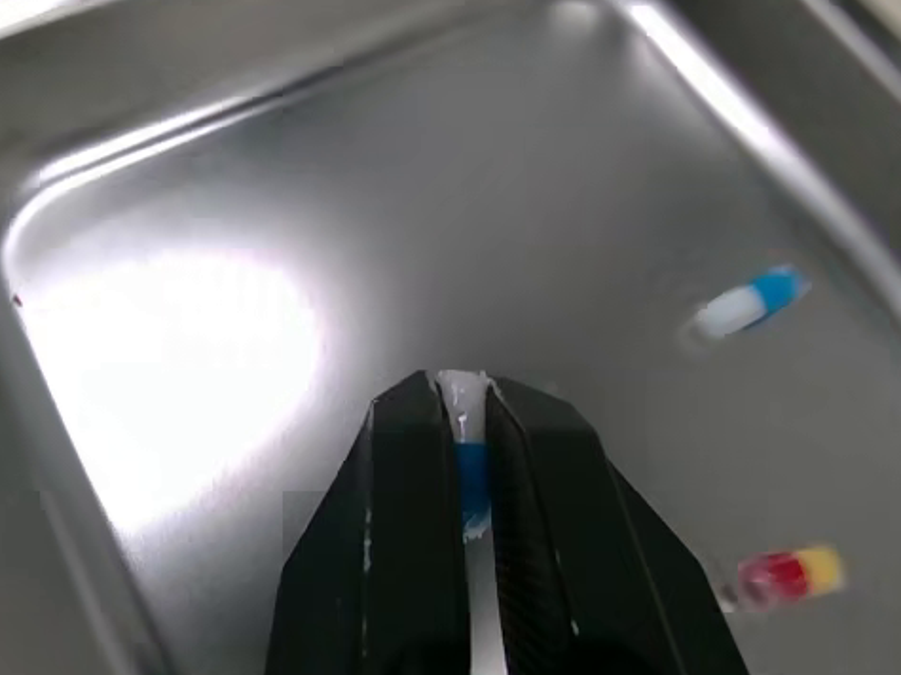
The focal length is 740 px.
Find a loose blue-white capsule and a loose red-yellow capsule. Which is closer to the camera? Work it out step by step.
Loose blue-white capsule: at (746, 308), depth ≈ 14.8 cm
Loose red-yellow capsule: at (793, 577), depth ≈ 12.7 cm
Compare the depths: 12.7 < 14.8
Closer: loose red-yellow capsule
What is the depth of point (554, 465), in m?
0.074
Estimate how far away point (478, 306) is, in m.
0.148
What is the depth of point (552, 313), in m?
0.149
